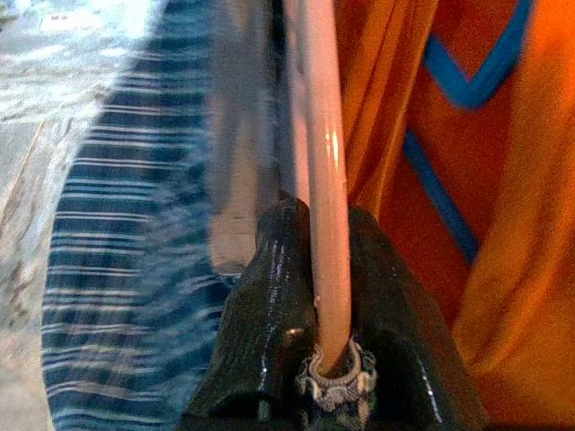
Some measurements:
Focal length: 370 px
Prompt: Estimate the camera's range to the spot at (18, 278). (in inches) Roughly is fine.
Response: 33

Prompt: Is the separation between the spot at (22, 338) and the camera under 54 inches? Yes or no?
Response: yes

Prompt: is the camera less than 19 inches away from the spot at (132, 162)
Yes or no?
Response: yes

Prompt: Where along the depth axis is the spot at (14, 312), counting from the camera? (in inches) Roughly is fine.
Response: 31

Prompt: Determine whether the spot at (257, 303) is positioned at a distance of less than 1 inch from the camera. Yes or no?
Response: no

